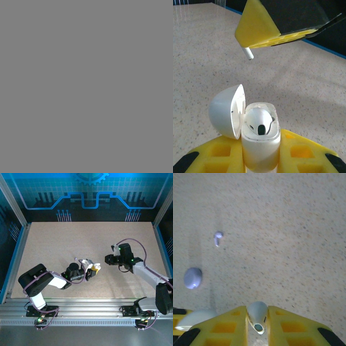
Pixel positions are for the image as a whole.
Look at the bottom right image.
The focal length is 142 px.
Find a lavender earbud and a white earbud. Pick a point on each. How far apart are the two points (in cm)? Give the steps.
Lavender earbud: at (218, 238), depth ≈ 31.9 cm
White earbud: at (257, 314), depth ≈ 8.0 cm
Offset in the image plane ≈ 11.8 cm
Depth offset = 31.9 − 8.0 = 23.9 cm
Straight-line distance = √(offset in the image plane² + depth offset²) = √(11.8² + 23.9²) = 26.7 cm
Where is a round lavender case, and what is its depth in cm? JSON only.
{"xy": [192, 277], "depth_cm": 31.2}
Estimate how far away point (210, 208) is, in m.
0.366
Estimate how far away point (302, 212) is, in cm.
22.5
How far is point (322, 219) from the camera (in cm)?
20.5
